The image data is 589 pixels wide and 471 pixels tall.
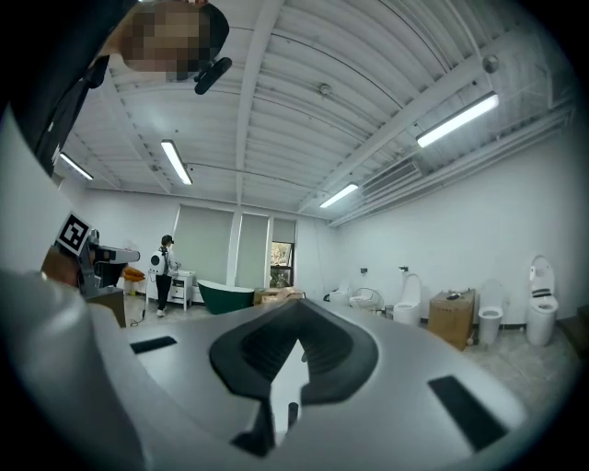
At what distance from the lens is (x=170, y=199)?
2999mm

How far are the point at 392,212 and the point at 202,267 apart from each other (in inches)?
189.40

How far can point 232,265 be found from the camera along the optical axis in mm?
3414

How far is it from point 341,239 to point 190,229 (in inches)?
176.81

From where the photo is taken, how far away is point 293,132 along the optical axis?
1682 mm

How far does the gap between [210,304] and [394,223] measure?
4343mm

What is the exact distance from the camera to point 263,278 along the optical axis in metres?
3.727

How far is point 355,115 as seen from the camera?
1333 mm

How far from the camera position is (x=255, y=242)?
12.573 ft

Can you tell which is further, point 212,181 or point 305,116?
point 212,181

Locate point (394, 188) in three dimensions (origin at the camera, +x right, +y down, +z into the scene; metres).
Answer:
(1.878, -0.862, 2.290)

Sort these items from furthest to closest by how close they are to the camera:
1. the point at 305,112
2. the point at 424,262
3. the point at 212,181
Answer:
the point at 212,181, the point at 424,262, the point at 305,112

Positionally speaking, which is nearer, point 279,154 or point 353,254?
point 279,154

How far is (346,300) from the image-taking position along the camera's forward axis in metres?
3.302

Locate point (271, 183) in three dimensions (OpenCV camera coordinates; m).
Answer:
(-0.567, -1.098, 2.965)

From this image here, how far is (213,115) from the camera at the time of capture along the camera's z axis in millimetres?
1315

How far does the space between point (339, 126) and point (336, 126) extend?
3.7 centimetres

